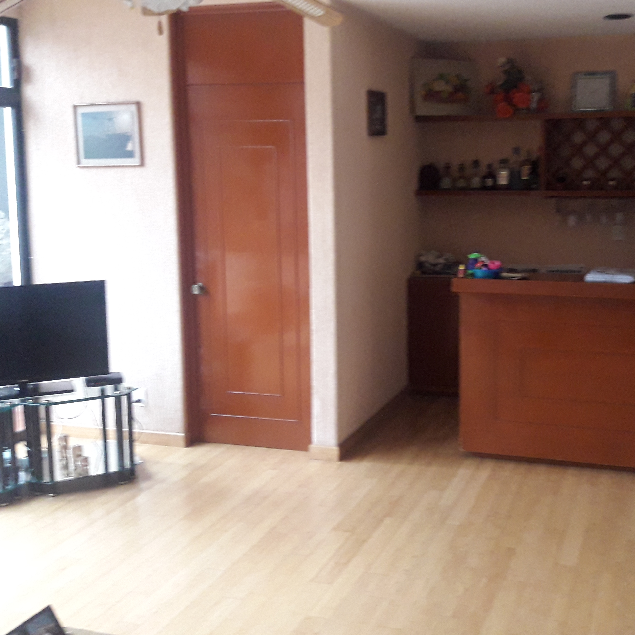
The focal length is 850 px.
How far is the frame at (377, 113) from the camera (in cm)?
521.2
